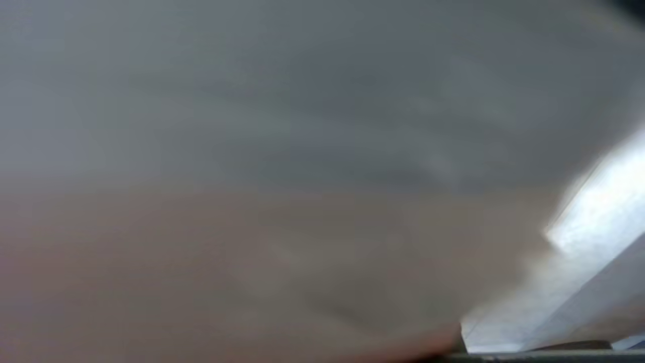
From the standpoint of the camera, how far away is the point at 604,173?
427 millimetres

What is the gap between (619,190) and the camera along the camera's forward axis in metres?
0.454

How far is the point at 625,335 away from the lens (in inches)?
34.15

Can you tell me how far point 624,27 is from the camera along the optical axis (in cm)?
28.4
